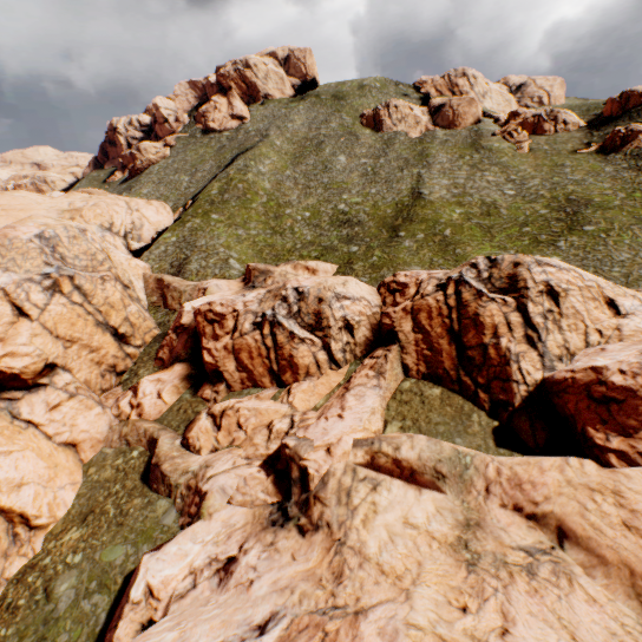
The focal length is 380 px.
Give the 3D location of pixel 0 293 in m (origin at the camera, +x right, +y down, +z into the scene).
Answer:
(-25.16, -2.27, 30.79)

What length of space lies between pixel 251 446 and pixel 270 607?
12.7m

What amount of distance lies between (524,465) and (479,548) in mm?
5981

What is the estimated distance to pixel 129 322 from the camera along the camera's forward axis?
40.6m

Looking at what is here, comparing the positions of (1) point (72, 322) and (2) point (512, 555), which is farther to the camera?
(1) point (72, 322)

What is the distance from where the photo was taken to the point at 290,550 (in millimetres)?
19247

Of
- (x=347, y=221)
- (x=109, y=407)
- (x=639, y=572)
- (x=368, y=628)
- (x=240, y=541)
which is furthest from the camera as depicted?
(x=347, y=221)

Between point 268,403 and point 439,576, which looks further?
point 268,403

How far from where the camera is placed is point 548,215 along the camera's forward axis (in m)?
44.9

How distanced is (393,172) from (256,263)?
107 ft

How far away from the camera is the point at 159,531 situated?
24.4 meters

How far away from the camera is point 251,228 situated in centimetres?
5835

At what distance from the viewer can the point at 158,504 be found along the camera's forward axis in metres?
26.1

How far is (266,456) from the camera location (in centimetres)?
2651

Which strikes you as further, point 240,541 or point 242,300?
point 242,300

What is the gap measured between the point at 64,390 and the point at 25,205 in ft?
98.5

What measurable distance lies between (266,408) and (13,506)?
17338 mm

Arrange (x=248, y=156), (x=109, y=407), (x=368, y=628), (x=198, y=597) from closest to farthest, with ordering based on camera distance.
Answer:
(x=368, y=628)
(x=198, y=597)
(x=109, y=407)
(x=248, y=156)

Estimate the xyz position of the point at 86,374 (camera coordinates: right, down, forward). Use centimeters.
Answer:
(-2127, 479, 3560)

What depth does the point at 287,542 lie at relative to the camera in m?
19.8

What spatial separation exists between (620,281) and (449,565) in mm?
29578

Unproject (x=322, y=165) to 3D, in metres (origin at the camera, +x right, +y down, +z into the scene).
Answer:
(0.47, -29.81, 71.10)

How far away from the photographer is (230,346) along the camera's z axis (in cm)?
3382
